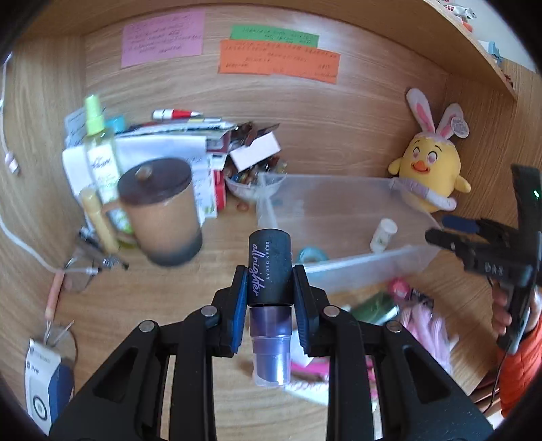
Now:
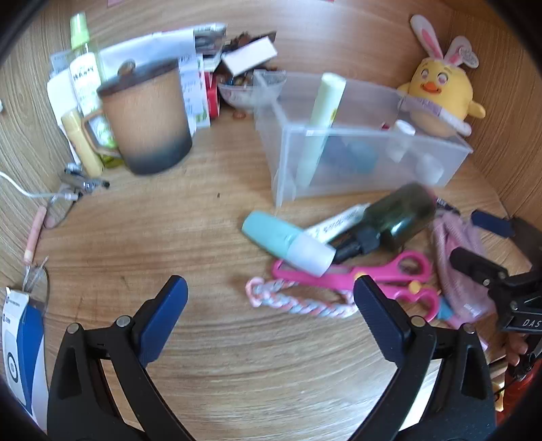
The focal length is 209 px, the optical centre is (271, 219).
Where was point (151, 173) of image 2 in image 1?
[168, 265]
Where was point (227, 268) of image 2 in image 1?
[237, 357]
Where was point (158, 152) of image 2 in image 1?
[175, 252]
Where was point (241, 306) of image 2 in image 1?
[248, 383]
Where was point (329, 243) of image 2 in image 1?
hidden
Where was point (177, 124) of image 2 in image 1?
[191, 230]
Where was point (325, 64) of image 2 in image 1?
[324, 148]
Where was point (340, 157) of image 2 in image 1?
[326, 278]
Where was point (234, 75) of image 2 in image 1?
[240, 170]
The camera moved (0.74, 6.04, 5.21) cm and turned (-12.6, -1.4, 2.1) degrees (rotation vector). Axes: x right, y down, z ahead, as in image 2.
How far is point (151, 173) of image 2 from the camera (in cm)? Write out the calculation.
Match in image 1: (168, 265)
Lens distortion: too large to triangulate
Depth by eye: about 20.0 cm
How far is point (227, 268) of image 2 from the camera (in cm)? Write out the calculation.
Match in image 1: (237, 357)
Lens distortion: too large to triangulate
Depth by eye: about 14.6 cm
